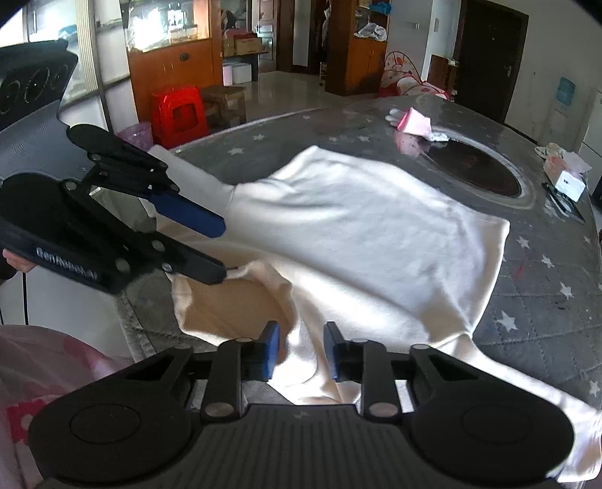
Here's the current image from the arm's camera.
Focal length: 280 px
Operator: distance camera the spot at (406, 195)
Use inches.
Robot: 12.7 in
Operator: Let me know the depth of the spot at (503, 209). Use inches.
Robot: 13.4 in
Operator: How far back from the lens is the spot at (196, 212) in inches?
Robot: 7.3 in
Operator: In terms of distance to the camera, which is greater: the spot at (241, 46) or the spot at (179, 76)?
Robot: the spot at (241, 46)
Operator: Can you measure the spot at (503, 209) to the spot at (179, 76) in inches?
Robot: 83.9 in
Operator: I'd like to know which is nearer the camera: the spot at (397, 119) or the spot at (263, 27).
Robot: the spot at (397, 119)
